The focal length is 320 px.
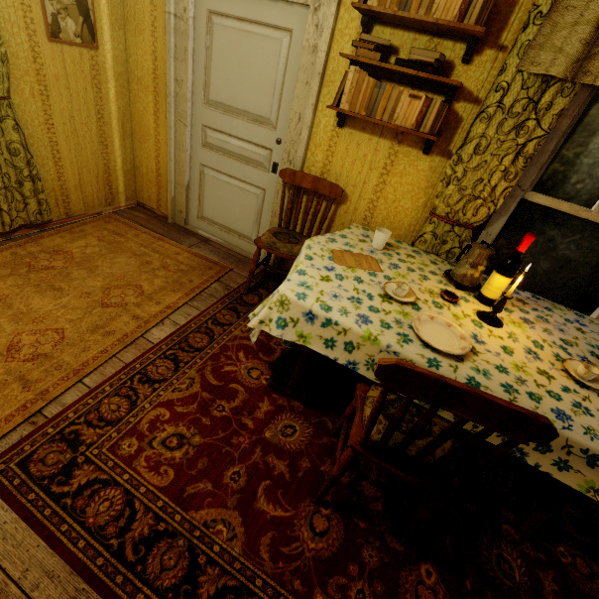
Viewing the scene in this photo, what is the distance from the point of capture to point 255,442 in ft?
6.10

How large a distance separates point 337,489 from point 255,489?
1.49ft

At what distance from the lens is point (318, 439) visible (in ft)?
6.47

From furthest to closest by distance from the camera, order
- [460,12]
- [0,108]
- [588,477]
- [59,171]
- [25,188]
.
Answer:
[59,171] → [25,188] → [0,108] → [460,12] → [588,477]

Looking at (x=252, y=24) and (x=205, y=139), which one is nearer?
(x=252, y=24)

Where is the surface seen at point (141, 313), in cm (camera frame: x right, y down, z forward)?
(-123, 11, 245)

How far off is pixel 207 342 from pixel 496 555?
2099 millimetres

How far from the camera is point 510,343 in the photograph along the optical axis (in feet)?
5.63

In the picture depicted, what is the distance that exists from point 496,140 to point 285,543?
2549 mm

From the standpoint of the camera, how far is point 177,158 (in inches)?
130

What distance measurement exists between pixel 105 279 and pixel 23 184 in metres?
1.07

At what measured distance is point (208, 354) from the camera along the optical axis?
2292mm

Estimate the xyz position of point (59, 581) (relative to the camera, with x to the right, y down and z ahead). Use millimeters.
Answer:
(-945, 1106, 1245)

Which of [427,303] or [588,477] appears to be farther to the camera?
[427,303]

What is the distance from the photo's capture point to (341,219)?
2826 millimetres

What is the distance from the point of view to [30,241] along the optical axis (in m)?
2.83

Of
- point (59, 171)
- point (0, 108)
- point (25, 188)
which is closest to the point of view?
point (0, 108)

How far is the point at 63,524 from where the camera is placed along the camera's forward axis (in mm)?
1374

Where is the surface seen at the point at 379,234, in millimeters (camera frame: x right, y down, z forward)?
(555, -456, 2224)

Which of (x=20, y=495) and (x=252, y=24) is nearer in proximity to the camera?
(x=20, y=495)

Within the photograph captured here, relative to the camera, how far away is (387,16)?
1.92m

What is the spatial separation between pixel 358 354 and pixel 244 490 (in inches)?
36.1

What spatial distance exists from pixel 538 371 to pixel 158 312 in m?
2.47
